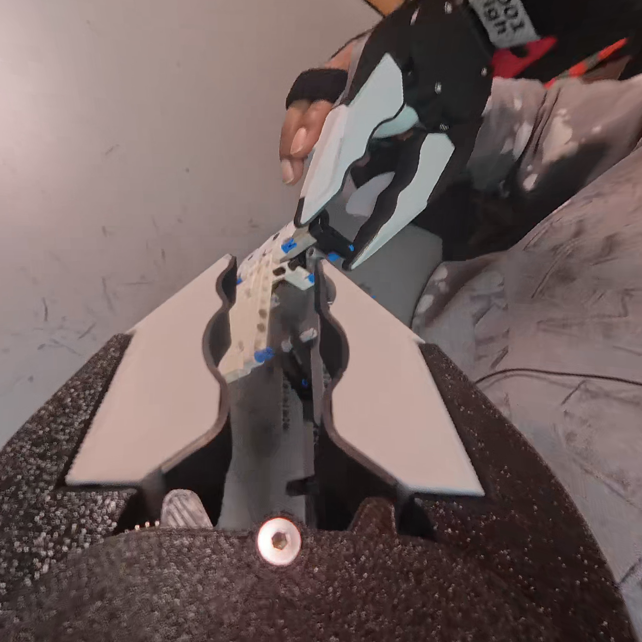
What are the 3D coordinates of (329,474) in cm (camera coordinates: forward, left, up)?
(7.9, -0.1, -3.1)

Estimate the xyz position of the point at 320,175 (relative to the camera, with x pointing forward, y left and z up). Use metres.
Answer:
(0.190, 0.002, 0.076)

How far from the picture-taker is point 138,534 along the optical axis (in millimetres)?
51

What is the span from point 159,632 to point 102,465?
2.9 centimetres

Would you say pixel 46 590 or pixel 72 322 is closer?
pixel 46 590

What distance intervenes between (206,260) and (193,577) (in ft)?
0.750

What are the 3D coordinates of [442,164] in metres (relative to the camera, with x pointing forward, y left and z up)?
(0.231, -0.071, 0.095)

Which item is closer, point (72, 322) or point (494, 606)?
point (494, 606)

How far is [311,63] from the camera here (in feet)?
1.341

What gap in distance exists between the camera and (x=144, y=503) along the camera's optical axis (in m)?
0.062

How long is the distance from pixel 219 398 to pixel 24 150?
238 millimetres

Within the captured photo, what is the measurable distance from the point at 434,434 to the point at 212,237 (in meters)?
0.228

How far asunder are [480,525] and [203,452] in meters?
0.047

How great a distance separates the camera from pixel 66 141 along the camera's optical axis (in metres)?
0.220

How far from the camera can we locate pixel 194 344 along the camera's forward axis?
9.0 centimetres

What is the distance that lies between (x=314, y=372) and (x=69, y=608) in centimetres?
17.9

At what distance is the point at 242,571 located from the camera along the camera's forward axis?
0.050 metres

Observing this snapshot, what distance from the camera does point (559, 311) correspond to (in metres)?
0.268

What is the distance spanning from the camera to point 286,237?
209 millimetres

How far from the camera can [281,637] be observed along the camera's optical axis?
0.045 m
